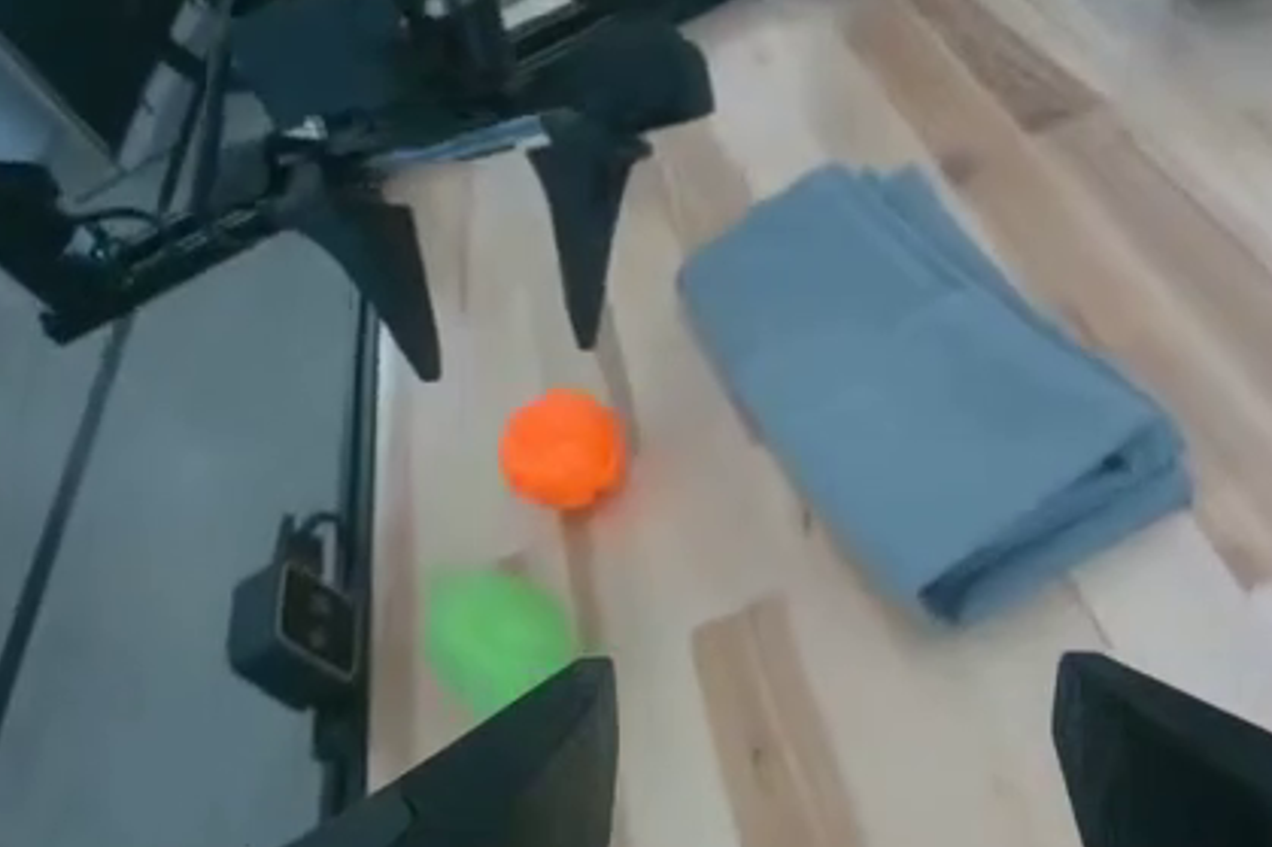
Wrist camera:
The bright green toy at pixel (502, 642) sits 0.348 m from the camera.
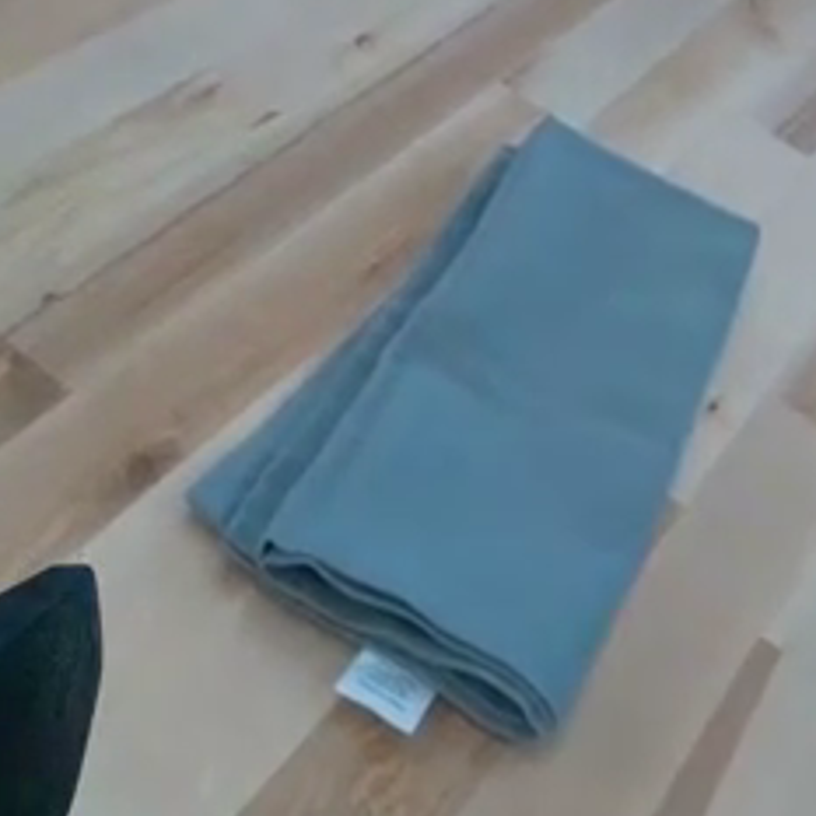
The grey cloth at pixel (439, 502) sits 0.351 m from the camera.
